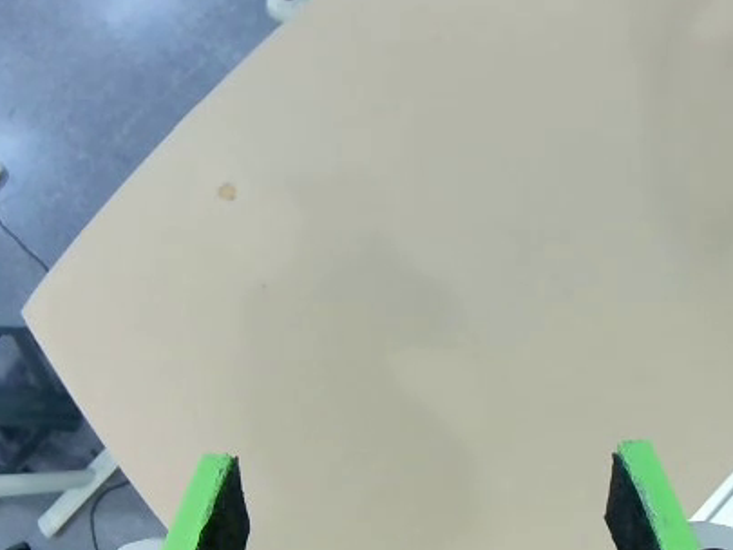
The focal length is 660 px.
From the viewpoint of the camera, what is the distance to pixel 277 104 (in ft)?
2.050

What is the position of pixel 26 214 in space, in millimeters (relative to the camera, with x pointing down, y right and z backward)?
(-184, -1033, -1807)

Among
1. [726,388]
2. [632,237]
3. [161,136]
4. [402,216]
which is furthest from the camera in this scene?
[161,136]

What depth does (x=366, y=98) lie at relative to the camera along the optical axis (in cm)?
60.2

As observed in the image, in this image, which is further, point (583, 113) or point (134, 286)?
point (134, 286)

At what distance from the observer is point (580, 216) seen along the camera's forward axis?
0.530 metres

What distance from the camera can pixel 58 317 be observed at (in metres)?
0.639

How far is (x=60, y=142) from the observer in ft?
6.007

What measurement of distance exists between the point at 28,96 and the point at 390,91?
179.2 cm

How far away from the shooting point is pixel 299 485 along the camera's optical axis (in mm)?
541

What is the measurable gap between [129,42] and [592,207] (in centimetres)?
173.7

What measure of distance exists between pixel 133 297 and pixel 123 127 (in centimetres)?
132.2

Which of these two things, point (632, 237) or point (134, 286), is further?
point (134, 286)

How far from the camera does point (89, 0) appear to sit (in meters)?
1.944

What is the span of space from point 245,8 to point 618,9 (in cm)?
142.9

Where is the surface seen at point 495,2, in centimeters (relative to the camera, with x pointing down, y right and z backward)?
(-26.5, 12.1, -59.3)

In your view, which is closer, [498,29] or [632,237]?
[632,237]

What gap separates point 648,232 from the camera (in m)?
0.513

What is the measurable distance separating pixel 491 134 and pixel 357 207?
0.135m

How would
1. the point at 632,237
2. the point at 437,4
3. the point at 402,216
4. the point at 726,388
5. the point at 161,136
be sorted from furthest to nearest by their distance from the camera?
the point at 161,136 > the point at 437,4 > the point at 402,216 > the point at 632,237 > the point at 726,388

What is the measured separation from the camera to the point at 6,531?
5.354ft

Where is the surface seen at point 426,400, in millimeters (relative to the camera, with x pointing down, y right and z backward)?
(103, 48, -530)

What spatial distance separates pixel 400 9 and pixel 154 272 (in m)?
0.351
